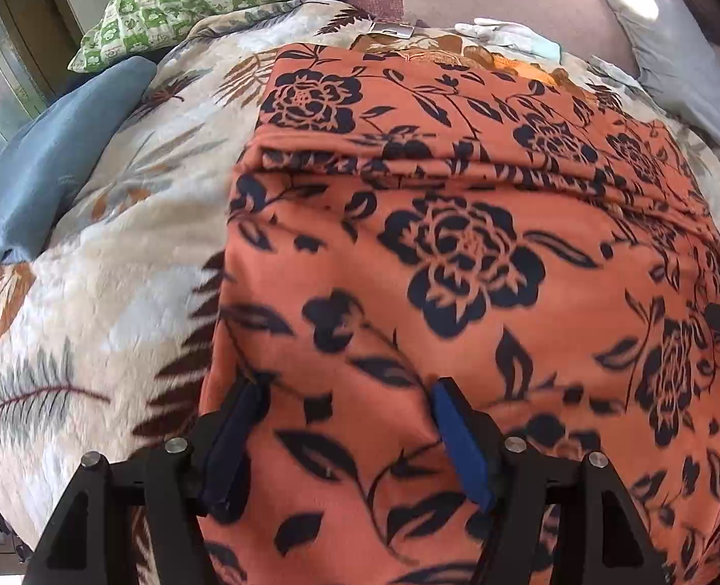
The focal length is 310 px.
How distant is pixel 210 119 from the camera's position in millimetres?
205

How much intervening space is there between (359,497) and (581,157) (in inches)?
9.14

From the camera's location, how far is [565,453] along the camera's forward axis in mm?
93

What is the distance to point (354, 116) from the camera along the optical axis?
16.6cm

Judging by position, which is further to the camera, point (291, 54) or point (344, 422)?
point (291, 54)

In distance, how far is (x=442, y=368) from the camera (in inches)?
4.46

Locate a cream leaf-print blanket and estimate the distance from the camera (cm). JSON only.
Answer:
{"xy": [104, 284], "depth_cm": 12.1}

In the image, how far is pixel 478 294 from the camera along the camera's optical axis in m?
0.12

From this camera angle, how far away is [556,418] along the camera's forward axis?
10.0 centimetres

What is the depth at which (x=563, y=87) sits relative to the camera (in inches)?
8.55

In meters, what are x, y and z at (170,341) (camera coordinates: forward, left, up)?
(0.124, 0.088, -0.022)

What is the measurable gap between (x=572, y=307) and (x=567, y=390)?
0.04 m

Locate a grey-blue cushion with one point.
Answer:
(685,72)

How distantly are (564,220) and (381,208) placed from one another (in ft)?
0.33

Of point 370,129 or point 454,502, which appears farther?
point 370,129

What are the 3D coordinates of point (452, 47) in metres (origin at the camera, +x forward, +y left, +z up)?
(0.278, -0.117, 0.297)

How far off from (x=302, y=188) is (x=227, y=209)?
0.04 metres

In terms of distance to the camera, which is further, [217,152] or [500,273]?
[217,152]

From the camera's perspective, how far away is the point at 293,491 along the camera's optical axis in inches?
3.71

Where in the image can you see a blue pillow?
(53, 168)
